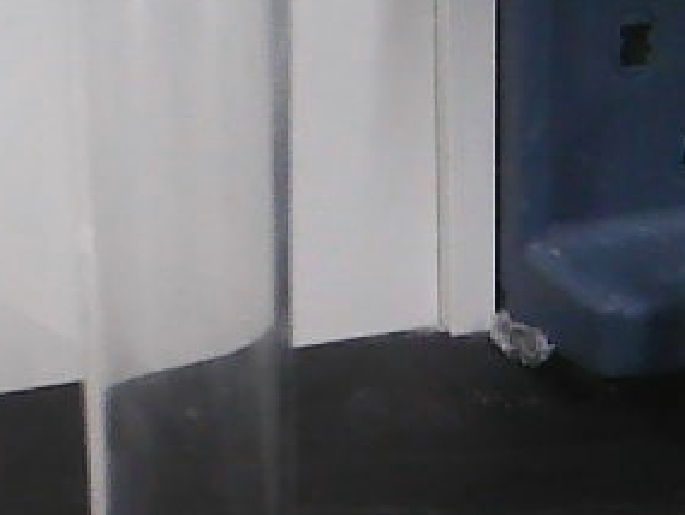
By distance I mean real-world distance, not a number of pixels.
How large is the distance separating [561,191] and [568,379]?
0.090 meters

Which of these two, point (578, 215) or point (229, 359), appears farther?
point (578, 215)

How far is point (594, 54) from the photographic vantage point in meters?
0.564

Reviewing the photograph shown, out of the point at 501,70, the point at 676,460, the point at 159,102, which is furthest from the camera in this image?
the point at 501,70

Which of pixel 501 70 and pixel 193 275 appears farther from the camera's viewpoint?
pixel 501 70

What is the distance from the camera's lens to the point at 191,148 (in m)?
0.088

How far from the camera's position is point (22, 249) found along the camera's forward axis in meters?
0.556

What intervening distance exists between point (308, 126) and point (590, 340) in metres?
0.162

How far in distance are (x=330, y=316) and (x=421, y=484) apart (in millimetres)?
145

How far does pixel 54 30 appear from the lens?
525 mm

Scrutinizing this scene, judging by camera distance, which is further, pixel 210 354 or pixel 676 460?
pixel 676 460

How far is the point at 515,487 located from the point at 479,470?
0.060 feet

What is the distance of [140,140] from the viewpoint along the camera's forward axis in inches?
3.45

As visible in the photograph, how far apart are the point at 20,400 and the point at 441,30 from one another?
26.9 cm

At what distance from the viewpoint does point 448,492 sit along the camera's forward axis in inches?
18.89

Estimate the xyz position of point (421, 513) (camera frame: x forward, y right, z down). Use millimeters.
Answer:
(466, 31, 100)

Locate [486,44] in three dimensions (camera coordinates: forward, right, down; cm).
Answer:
(57.2, 6.6, -9.9)

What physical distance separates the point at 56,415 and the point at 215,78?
1.614ft

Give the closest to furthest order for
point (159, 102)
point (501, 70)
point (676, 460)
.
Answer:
point (159, 102) < point (676, 460) < point (501, 70)

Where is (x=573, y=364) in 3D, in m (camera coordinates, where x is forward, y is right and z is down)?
(0.578, 0.108, 0.051)

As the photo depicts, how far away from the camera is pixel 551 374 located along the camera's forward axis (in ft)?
1.871

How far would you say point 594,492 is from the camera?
476 millimetres

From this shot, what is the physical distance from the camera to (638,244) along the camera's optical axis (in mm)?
582
